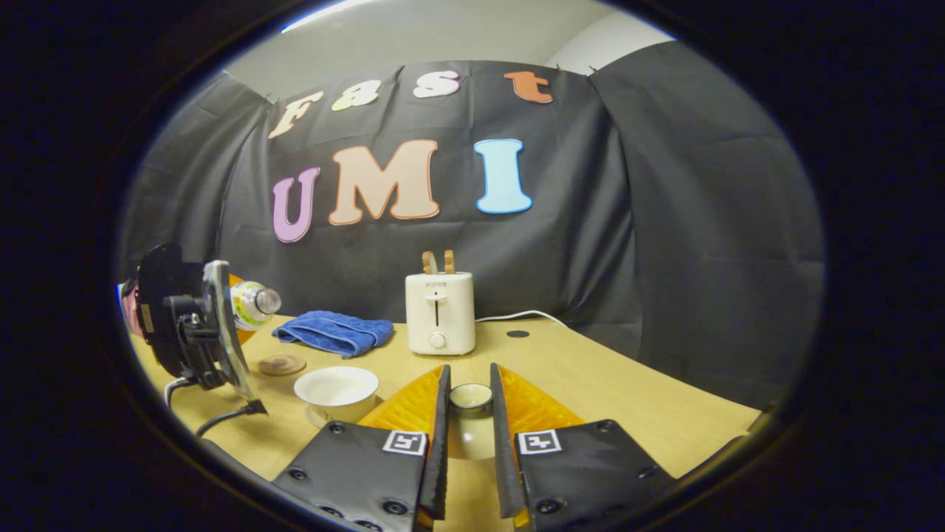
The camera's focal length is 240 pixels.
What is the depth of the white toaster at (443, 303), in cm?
46.9
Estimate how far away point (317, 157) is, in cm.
69.0
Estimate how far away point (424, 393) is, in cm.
10.3
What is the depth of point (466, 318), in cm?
44.6
